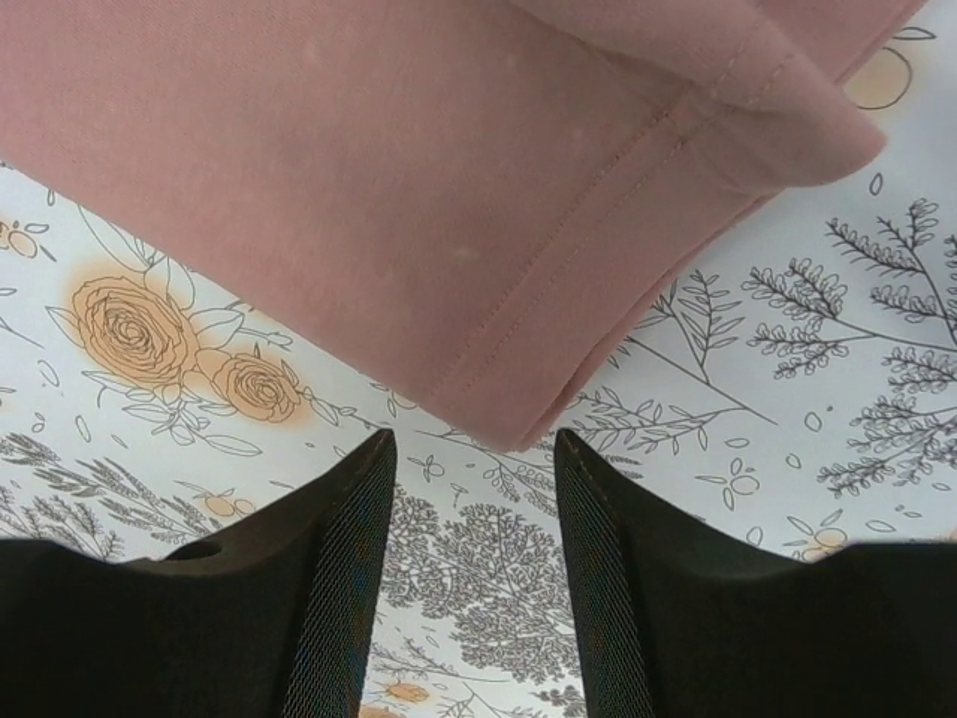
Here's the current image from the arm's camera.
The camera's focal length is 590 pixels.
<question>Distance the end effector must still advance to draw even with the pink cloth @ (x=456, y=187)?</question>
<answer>3.6 centimeters.</answer>
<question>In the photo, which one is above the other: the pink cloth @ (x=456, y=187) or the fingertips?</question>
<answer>The pink cloth @ (x=456, y=187).</answer>
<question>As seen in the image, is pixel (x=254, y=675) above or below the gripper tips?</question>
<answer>Below.</answer>
